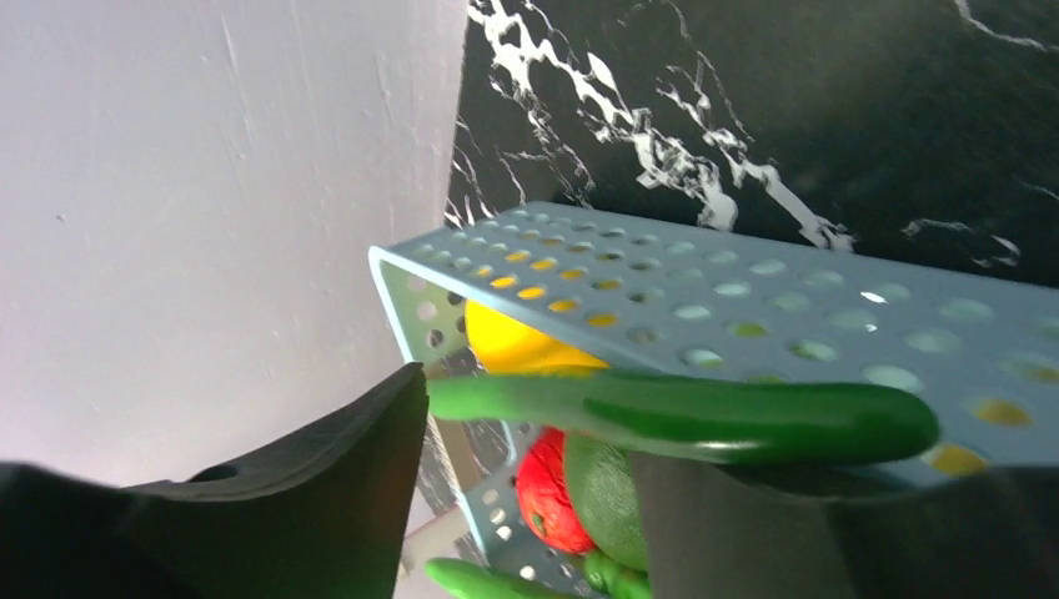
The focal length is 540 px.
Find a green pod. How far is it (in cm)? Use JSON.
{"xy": [678, 417], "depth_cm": 8.9}
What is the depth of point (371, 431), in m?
0.096
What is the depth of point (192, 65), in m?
0.210
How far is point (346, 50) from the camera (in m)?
0.244
